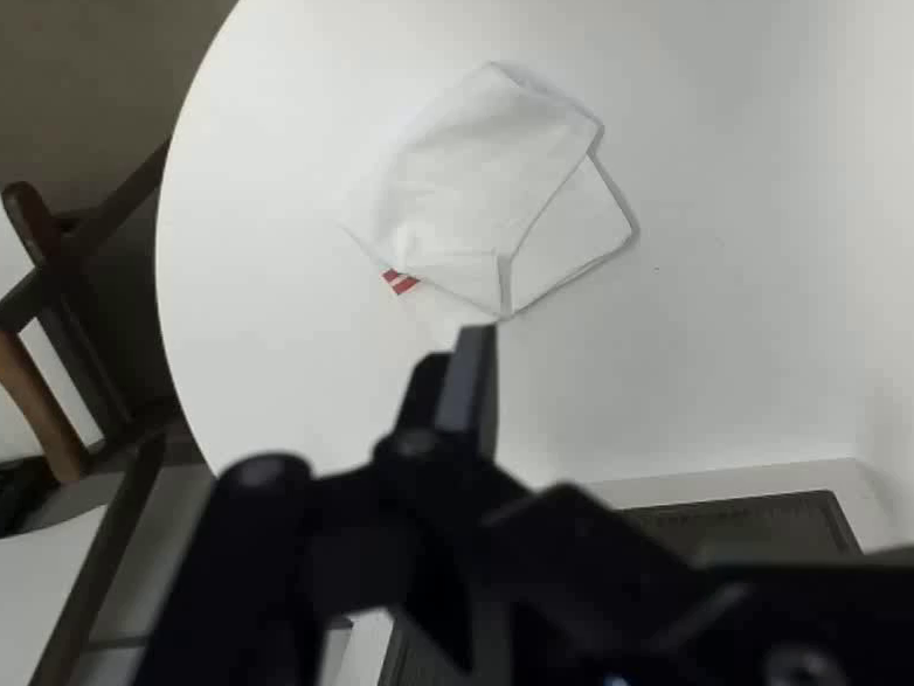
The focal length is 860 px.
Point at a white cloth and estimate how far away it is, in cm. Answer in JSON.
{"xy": [484, 182], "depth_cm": 68.7}
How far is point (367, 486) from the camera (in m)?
0.114
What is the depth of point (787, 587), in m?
0.093
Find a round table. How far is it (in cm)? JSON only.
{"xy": [871, 137], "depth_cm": 67.8}
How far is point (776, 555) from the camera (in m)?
0.709
